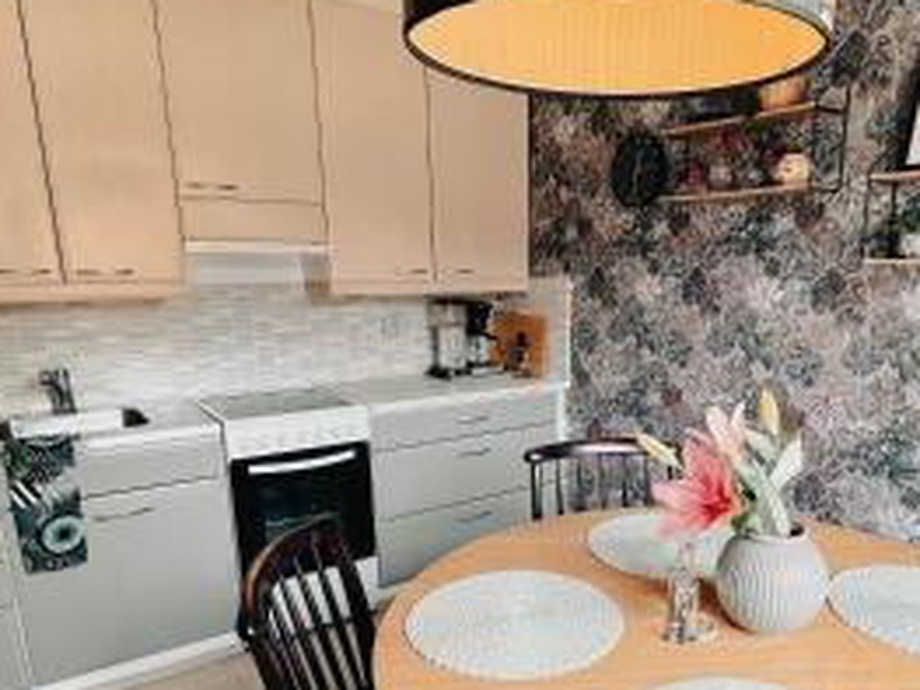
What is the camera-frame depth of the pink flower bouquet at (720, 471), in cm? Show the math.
Edges: (634, 440), (804, 440)
True size across the view ≈ 28.5 cm
Size in pixels = 804 − 634 = 170 px
Focal length ≈ 720 px
Distance = focal length × true size / size in pixels = 720 × 28.5 / 170 = 120.7 cm
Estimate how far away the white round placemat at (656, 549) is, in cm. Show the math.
Edges: (590, 529), (717, 561)
True size across the view ≈ 29.5 cm
Size in pixels = √((717 − 590)² + (561 − 529)²) = 131 px
Distance = focal length × true size / size in pixels = 720 × 29.5 / 131 = 162.1 cm
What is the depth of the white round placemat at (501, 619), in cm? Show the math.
Edges: (404, 625), (624, 625)
True size across the view ≈ 39.7 cm
Size in pixels = 624 − 404 = 220 px
Distance = focal length × true size / size in pixels = 720 × 39.7 / 220 = 129.9 cm
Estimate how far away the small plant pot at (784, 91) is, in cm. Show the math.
Edges: (758, 100), (810, 87)
True size across the view ≈ 16.5 cm
Size in pixels = √((810 − 758)² + (100 − 87)²) = 54 px
Distance = focal length × true size / size in pixels = 720 × 16.5 / 54 = 220.0 cm
